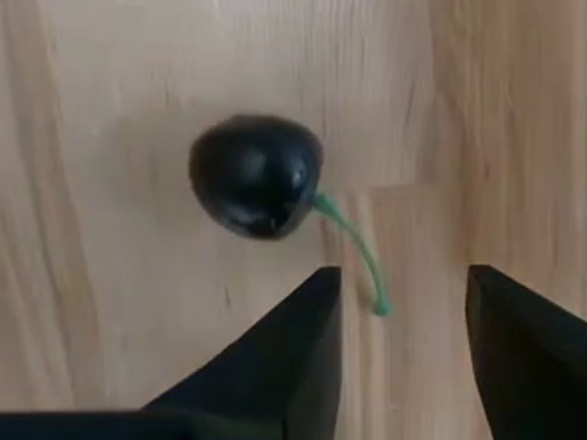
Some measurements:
1. If I'm the end effector, what's the offset to the dark cherry from my fingertips (m)? Roughly is fine.
left by 0.03, up by 0.02 and forward by 0.01
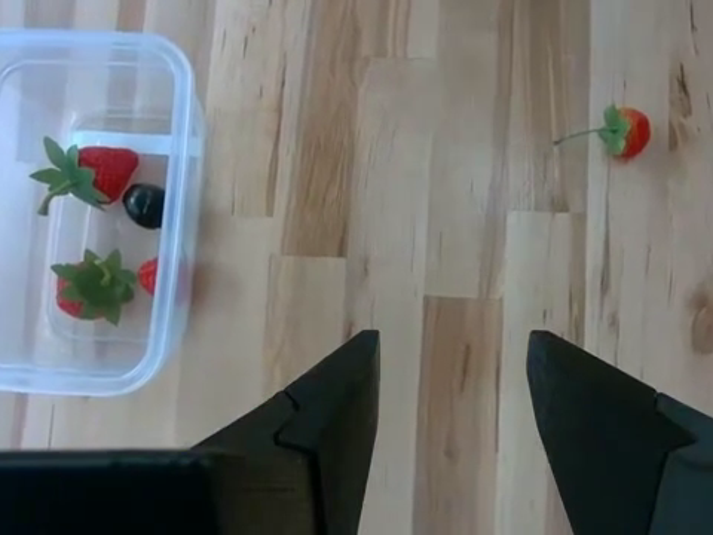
2. If I'm the end effector, what's the offset to the strawberry at (624, 133) from my fingertips (m)? Roughly is fine.
right by 0.10, up by 0.04 and forward by 0.17
